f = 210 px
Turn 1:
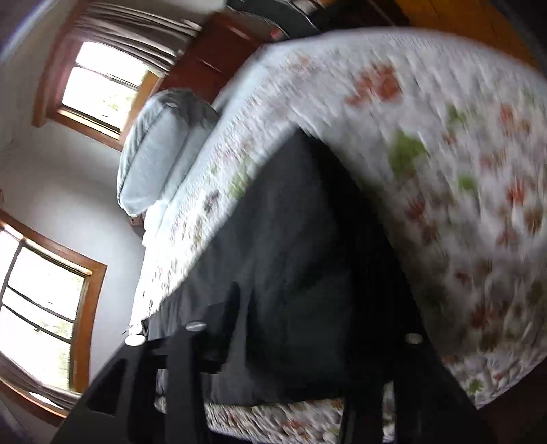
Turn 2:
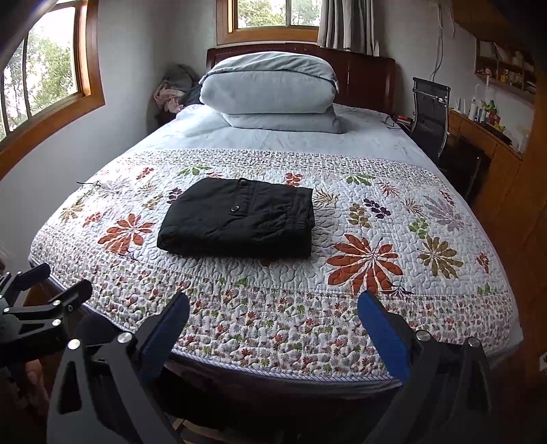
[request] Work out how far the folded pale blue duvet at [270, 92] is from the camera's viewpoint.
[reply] 896 mm
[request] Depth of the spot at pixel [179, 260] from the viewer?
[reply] 429 mm
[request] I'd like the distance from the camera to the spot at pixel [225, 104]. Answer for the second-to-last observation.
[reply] 1014 mm
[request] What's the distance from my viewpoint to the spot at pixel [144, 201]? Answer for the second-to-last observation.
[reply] 1084 mm
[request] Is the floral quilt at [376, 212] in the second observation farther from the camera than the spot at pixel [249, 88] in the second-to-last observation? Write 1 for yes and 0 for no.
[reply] 0
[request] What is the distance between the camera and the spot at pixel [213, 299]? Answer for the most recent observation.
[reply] 370 mm
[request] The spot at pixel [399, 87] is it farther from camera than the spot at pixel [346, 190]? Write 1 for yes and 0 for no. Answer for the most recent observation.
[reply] 1
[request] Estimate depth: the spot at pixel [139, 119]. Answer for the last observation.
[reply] 1511 mm
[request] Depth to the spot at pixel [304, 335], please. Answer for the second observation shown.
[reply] 321 mm
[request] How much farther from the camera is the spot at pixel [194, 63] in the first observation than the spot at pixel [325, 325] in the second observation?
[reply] 971 mm
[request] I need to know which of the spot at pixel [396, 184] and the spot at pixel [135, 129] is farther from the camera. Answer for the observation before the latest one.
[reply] the spot at pixel [135, 129]
